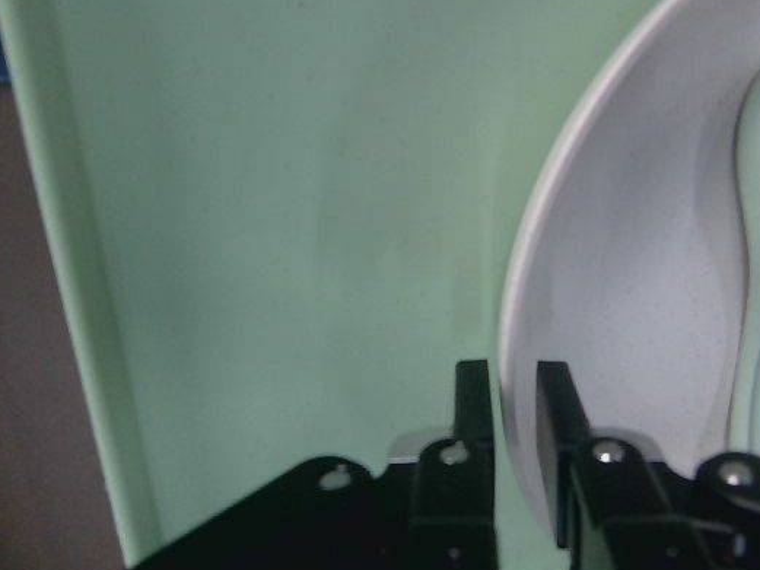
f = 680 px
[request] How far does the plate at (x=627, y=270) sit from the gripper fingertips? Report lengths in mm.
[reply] 52mm.
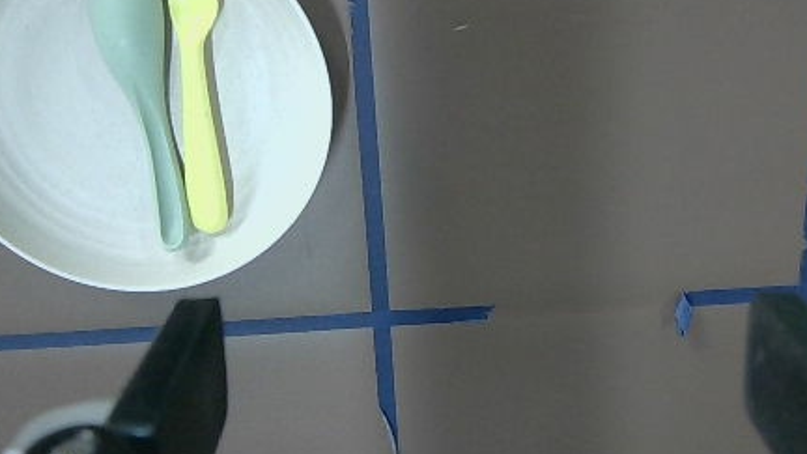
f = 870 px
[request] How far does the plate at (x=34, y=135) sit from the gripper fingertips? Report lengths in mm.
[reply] 360mm.
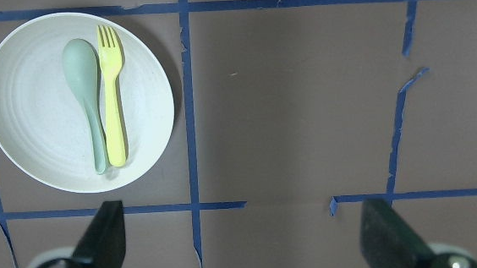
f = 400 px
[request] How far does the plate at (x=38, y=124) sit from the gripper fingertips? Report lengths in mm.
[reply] 355mm.
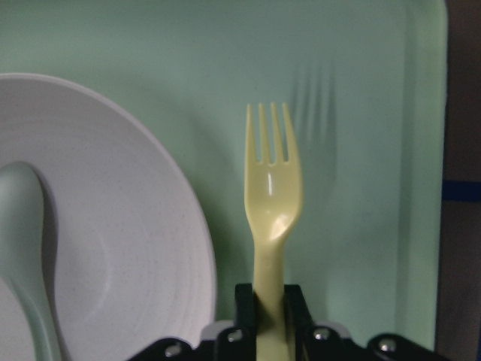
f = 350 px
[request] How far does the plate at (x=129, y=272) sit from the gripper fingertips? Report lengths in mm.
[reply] 78mm.
